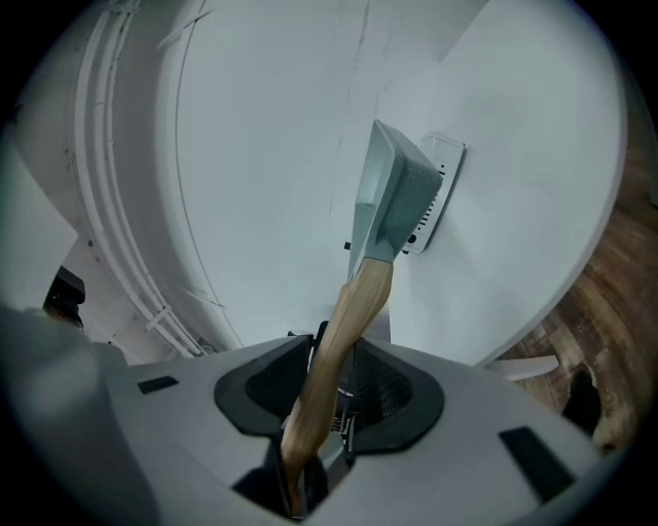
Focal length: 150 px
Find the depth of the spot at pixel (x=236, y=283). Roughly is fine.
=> 127cm
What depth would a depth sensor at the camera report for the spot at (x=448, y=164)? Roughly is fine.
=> 23cm
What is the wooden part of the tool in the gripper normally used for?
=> It is used as a handle for holding the tool.
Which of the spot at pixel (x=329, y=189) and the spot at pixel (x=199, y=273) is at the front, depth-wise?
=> The spot at pixel (x=329, y=189)
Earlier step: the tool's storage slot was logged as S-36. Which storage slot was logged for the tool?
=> Slot S-36
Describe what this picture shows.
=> A gripper holds a tool with a wooden handle and a grey-green head over a white surface, with white pipes on one side and a wood-look floor on the other.
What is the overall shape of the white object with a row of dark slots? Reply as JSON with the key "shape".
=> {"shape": "long rectangle"}
